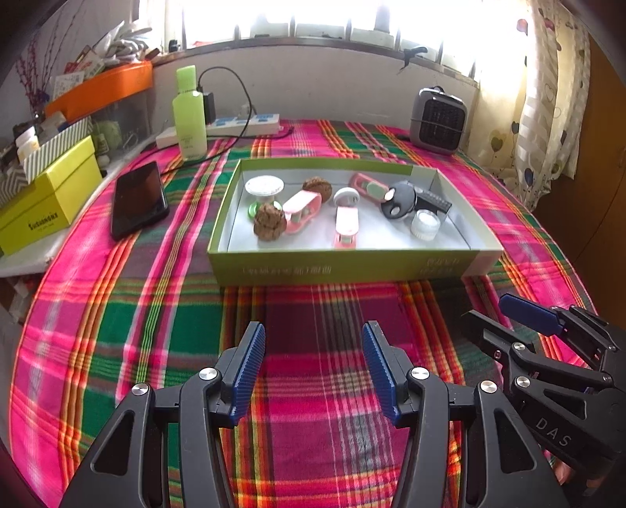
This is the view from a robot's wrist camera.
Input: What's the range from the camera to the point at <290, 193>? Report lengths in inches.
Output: 10 in.
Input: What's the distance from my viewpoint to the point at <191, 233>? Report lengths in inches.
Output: 8 in.
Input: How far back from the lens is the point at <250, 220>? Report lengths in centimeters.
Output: 22 cm.
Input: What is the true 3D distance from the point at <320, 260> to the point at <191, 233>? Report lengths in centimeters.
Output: 13 cm.
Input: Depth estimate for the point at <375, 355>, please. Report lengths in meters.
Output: 0.09 m.
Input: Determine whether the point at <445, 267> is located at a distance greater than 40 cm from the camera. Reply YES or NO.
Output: NO.
